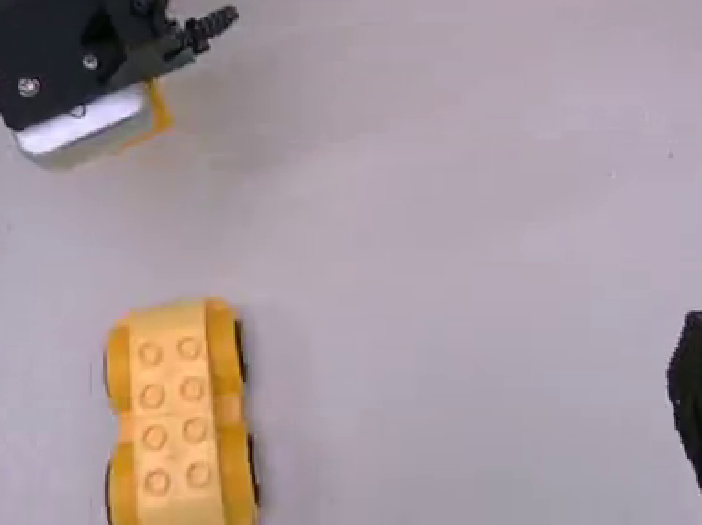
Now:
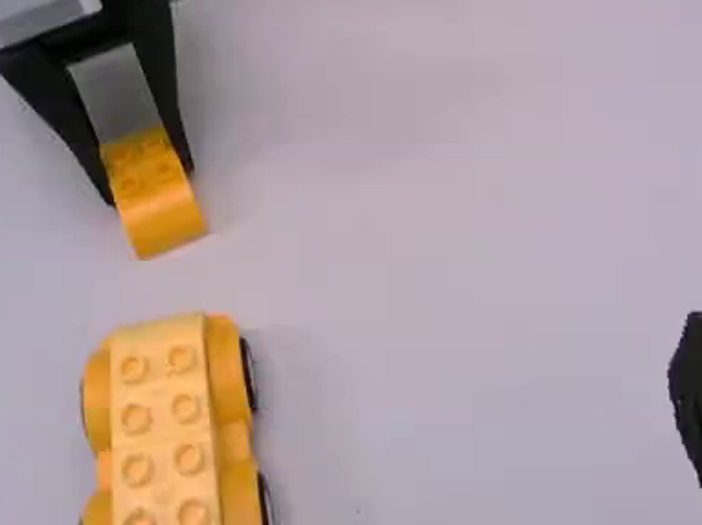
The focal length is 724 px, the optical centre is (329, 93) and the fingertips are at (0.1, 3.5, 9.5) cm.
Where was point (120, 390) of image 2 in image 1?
[138, 370]
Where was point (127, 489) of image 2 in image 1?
[146, 451]
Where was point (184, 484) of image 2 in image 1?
[191, 450]
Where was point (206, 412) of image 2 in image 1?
[208, 393]
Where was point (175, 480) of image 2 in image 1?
[184, 446]
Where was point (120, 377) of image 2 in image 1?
[138, 359]
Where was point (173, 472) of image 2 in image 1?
[182, 440]
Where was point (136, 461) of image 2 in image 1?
[153, 430]
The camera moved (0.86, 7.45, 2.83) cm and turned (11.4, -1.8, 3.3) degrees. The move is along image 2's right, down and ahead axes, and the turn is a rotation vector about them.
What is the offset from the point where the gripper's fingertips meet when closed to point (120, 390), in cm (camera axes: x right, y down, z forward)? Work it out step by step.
Same point in image 1: (138, 370)
Lens distortion: small
Corrected for the turn = (138, 370) rotated by (-11.4, 1.8, -3.3) degrees = (165, 560)
Parallax in y = 560 − 390 = 170 px
Pixels from centre = 560 − 93 = 467 px
Depth = (focal length × move down − pixels from centre × move ahead) ÷ parallax = (724 × 7.45 − 467 × 2.83) ÷ 170 = (5393.8 − 1321.61) ÷ 170 = 4072.19 ÷ 170 = 24.0 cm
Right of the camera = (x − centre x) × depth ÷ focal length = (120 − 329) × 24.0 ÷ 724 = -6.9 cm
Down from the camera = (y − centre y) × depth ÷ focal length = (390 − 93) × 24.0 ÷ 724 = 9.8 cm
Offset = (right, down, depth) − fingertips = (-6.9, 9.8, 24.0) − (0.1, 3.5, 9.5) = (-7.0, 6.3, 14.5) cm
Between the fingers? no
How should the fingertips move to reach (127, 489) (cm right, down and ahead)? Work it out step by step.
Same point in image 1: (146, 451)
Lens distortion: small
Corrected for the turn = (146, 451) rotated by (-11.4, 1.8, -3.3) degrees = (175, 660)
Parallax in y = 660 − 489 = 171 px
Pixels from centre = 660 − 93 = 567 px
Depth = (focal length × move down − pixels from centre × move ahead) ÷ parallax = (724 × 7.45 − 567 × 2.83) ÷ 171 = (5393.8 − 1604.61) ÷ 171 = 3789.19 ÷ 171 = 22.2 cm
Right of the camera ≈ -6.3 cm
Down from the camera ≈ 12.3 cm
Offset = (right, down, depth) − fingertips = (-6.3, 12.3, 22.2) − (0.1, 3.5, 9.5) = (-6.4, 8.8, 12.7) cm
Between the fingers? no
